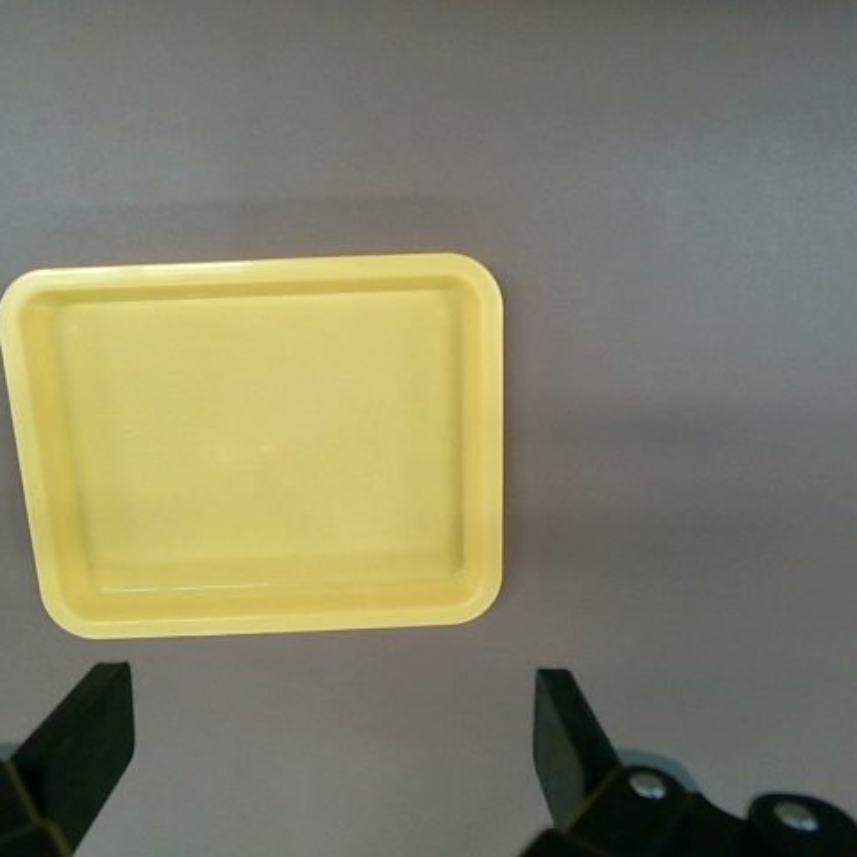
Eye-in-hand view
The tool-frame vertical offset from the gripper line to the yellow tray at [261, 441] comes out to 1.2 centimetres up.
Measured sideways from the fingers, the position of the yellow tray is 7.7 centimetres left.
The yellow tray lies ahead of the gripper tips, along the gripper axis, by 34.5 centimetres.
